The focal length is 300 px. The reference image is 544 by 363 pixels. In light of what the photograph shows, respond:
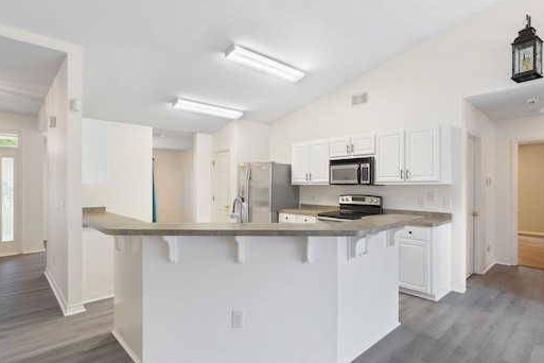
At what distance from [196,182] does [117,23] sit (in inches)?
146

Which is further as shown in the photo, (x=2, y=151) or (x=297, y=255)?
(x=2, y=151)

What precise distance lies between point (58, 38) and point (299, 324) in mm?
3457

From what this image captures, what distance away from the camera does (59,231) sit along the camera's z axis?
3.71m

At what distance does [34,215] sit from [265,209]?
460 cm

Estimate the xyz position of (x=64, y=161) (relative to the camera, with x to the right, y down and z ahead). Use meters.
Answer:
(-2.22, -0.21, 3.37)

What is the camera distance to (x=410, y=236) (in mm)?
3572

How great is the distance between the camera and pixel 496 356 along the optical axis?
2282 mm

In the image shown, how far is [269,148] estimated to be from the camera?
6.26 m

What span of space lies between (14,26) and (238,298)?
3.14 metres

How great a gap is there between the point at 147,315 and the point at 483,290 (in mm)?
3920

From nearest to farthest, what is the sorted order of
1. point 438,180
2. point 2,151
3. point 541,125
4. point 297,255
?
point 297,255 → point 438,180 → point 541,125 → point 2,151

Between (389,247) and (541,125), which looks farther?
(541,125)

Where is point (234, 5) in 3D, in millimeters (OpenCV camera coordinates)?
(-345, -1659, 2925)

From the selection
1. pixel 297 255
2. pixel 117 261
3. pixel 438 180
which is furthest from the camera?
pixel 438 180

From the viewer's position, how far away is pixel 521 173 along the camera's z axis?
754 cm

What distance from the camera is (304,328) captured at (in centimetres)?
215

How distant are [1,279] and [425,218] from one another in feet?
19.3

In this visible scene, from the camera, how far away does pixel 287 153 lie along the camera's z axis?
5909 millimetres

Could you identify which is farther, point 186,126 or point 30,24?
point 186,126

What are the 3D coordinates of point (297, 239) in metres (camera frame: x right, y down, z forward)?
(0.18, 0.41, 2.14)

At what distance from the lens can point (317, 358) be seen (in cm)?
214

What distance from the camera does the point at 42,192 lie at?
6264mm
